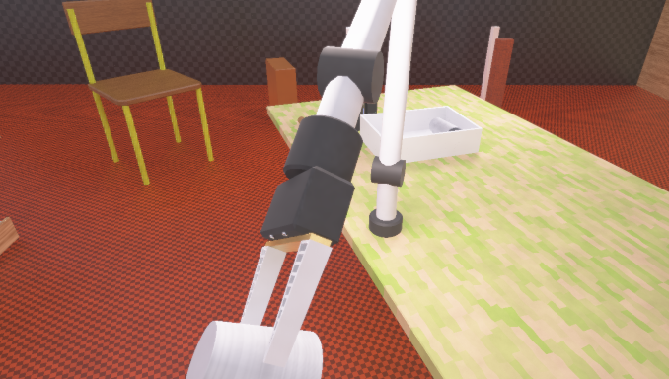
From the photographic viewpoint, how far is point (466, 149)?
1.203 meters

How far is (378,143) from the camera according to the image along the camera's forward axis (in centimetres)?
116.4

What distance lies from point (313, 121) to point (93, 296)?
1536 millimetres

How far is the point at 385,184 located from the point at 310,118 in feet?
1.440

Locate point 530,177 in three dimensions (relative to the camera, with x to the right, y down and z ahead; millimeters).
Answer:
(519, -33, 1087)

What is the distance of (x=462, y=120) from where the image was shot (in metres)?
1.267

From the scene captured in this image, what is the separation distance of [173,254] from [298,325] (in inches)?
63.33

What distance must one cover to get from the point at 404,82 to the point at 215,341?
1.871 feet

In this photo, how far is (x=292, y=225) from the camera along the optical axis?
349 millimetres

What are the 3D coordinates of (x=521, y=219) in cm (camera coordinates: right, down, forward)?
(41.9, 6.7, 92.0)

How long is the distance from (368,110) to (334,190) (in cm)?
107.2

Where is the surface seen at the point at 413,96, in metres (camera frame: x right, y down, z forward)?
(0.318, -0.373, 1.669)

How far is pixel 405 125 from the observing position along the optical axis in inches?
52.52

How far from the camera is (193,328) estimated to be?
1.456 metres

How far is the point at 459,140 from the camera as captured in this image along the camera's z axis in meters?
1.181

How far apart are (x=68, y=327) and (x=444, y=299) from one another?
134.1 centimetres

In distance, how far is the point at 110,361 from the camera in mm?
1354

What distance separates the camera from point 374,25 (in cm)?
47.3
